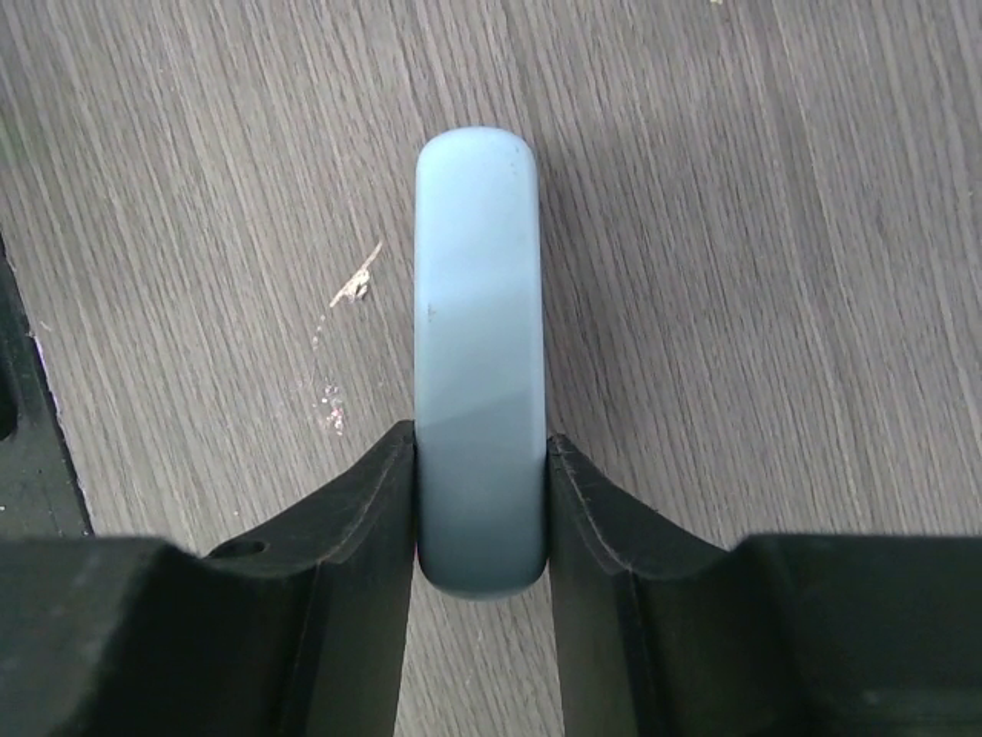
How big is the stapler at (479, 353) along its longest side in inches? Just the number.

3.9

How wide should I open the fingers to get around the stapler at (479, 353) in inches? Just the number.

1.1

